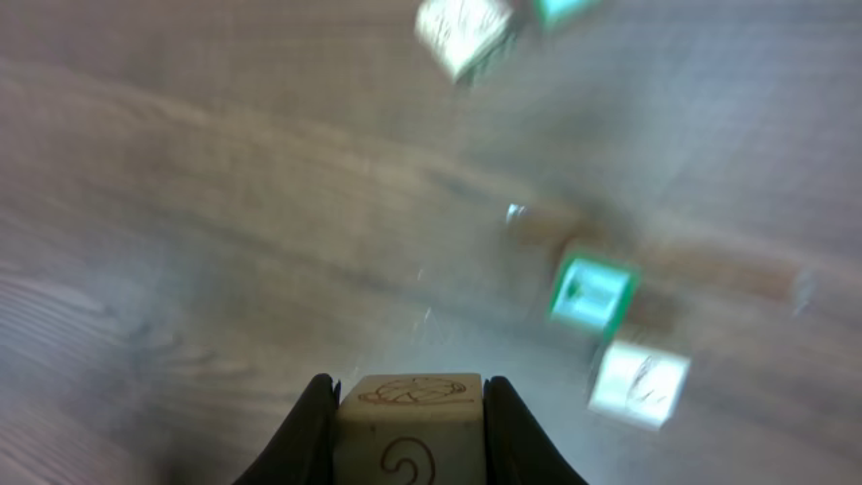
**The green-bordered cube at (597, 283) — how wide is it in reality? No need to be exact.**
3 cm

